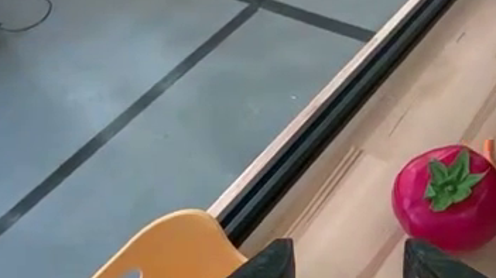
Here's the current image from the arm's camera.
Is the red fruit at (448,198) on the gripper's right or left side? Reply in plain English. Right, no doubt.
right shift needed to reach the yellow basket at (163,277)? Return a boolean. False
Given the gripper's current pointing direction, how far ahead of the fingertips is the red fruit at (448,198)? Reply in plain English. 5.8 inches in the pointing direction.
What is the forward (approach-axis) distance from the jaw tips to the yellow basket at (163,277)? Reply in plain English. Approx. 5.7 inches.
